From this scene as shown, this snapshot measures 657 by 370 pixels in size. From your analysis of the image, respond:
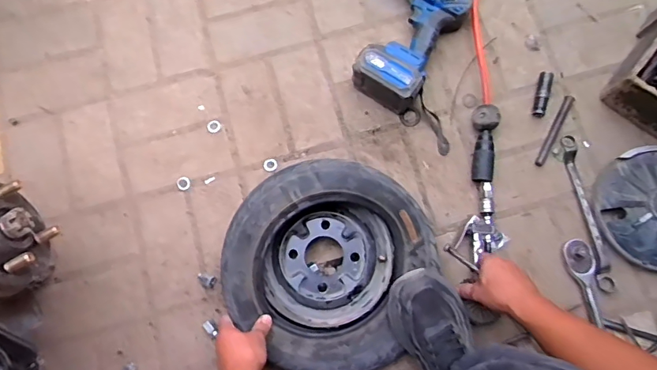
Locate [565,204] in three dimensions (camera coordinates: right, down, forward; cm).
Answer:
(40.6, 3.3, 79.5)

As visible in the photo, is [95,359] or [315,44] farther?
[315,44]

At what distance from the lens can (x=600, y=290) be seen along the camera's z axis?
0.745 meters

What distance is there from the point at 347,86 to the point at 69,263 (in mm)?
571

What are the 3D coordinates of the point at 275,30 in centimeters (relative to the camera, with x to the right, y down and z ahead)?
(-9.9, -28.6, 86.2)

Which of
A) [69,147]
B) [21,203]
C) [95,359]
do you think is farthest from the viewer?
[69,147]

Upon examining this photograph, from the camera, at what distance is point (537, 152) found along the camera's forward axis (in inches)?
31.80

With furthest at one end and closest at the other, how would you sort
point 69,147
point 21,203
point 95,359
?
point 69,147 → point 95,359 → point 21,203

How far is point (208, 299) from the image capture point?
77.1cm

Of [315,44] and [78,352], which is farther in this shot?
[315,44]

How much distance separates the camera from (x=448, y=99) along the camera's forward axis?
84.4 centimetres

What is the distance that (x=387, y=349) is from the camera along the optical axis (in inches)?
27.61

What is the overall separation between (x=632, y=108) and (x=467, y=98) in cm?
27.1

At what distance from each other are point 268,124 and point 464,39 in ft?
1.298

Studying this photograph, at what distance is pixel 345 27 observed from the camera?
0.874 meters

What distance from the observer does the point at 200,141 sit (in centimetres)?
82.9

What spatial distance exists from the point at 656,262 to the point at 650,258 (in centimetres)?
1.1

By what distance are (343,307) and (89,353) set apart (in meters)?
0.421

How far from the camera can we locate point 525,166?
0.813m

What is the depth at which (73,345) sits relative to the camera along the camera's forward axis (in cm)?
75.6

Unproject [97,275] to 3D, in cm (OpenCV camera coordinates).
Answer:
(-39.2, 15.3, 78.9)

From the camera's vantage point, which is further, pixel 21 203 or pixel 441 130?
pixel 441 130

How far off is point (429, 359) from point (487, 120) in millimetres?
401
